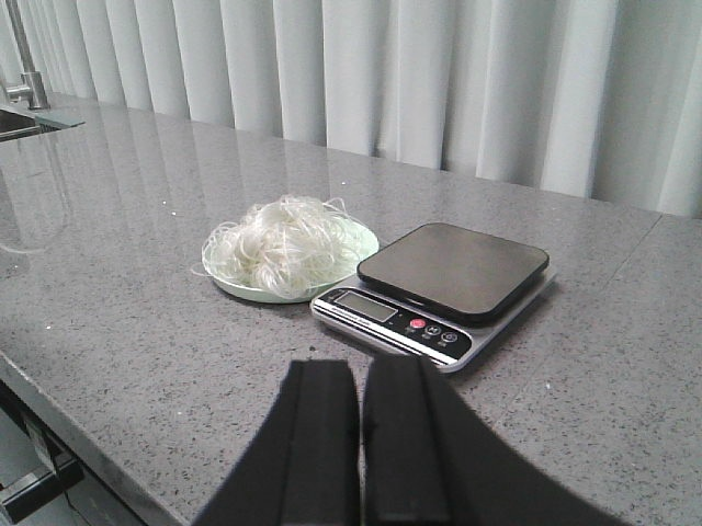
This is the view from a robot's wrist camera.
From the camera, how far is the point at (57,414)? The camera is 39.4 cm from the point at (57,414).
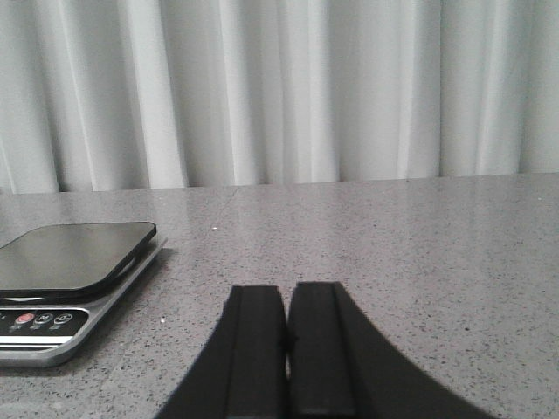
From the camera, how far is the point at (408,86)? The camera is 66.2 cm from the point at (408,86).
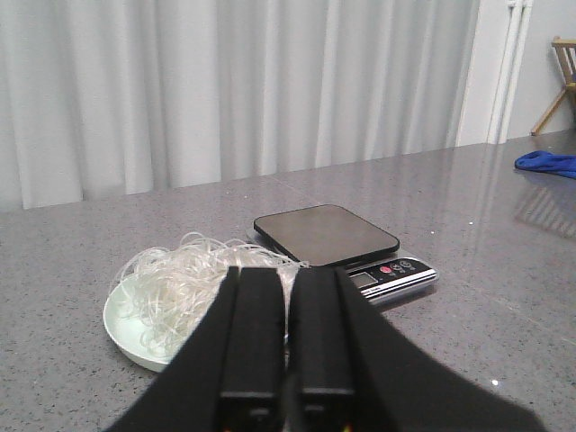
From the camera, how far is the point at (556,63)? The camera is 125.5 cm from the point at (556,63).
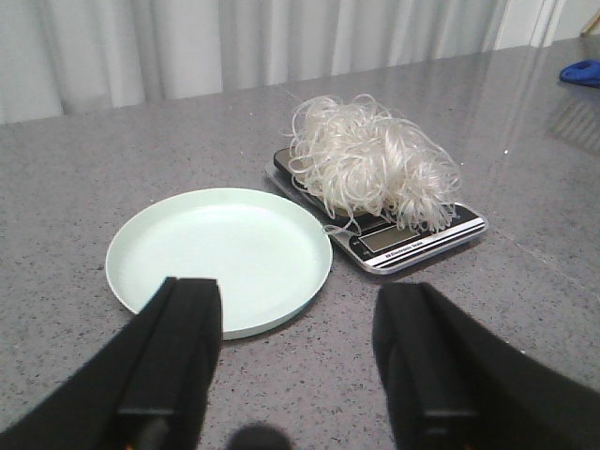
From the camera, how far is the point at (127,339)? The camera is 8.6 cm from the point at (127,339).
